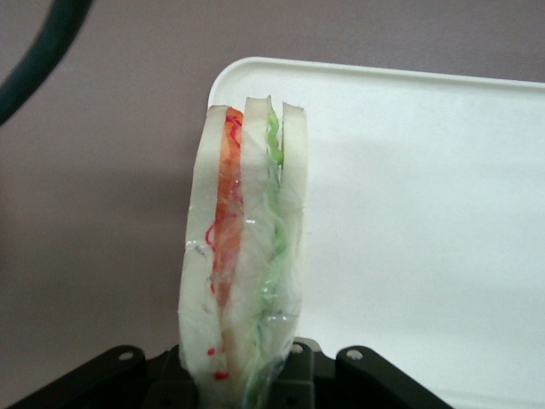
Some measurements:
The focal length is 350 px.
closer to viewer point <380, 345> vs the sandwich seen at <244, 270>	the sandwich seen at <244, 270>
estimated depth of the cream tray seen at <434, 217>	26 cm
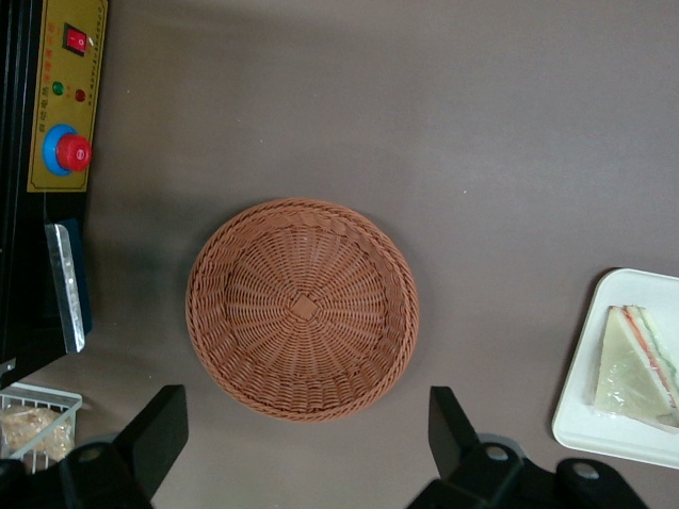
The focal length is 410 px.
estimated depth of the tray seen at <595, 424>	57 cm
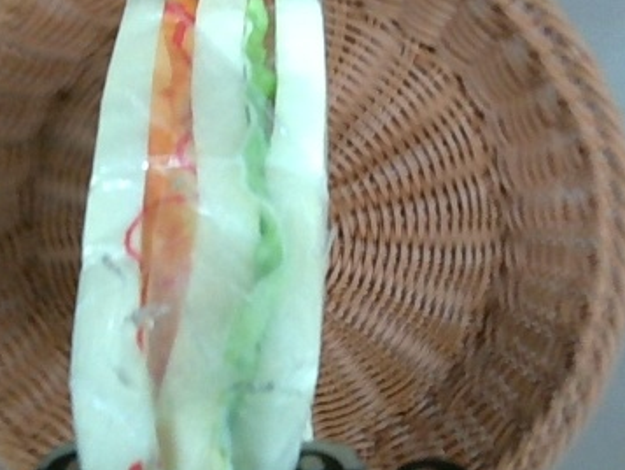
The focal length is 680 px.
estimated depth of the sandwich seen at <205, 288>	10 cm
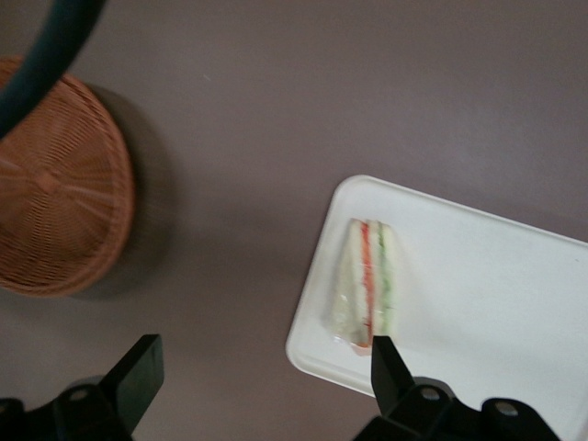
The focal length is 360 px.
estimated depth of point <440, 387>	11 cm
